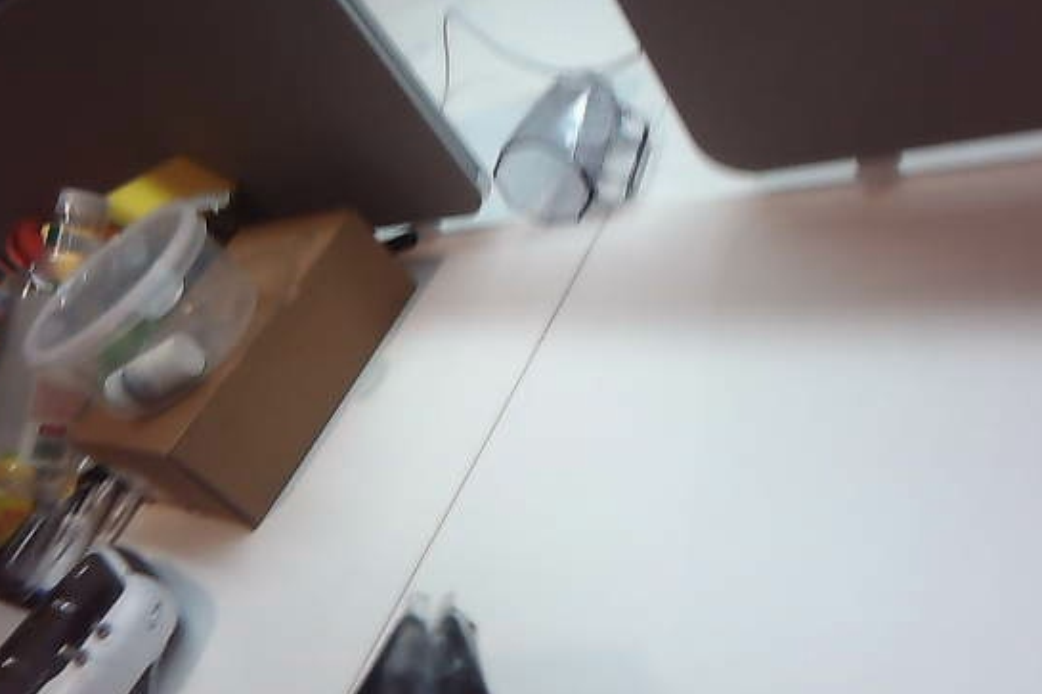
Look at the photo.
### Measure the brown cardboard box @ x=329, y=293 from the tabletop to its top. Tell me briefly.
It's 9.2 cm tall.

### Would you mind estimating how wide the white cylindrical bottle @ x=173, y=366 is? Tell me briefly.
3.7 cm or so.

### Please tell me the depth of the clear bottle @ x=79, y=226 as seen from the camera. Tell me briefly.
Estimated at 72.9 cm.

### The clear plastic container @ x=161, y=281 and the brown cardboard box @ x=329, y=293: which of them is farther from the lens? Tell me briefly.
The brown cardboard box is the farther one.

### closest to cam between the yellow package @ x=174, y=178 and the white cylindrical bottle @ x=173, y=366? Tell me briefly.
The closer one is the white cylindrical bottle.

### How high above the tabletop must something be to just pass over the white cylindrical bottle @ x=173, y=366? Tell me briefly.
It reaches 12.7 cm.

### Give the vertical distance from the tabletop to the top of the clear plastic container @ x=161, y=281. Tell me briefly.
It reaches 17.4 cm.

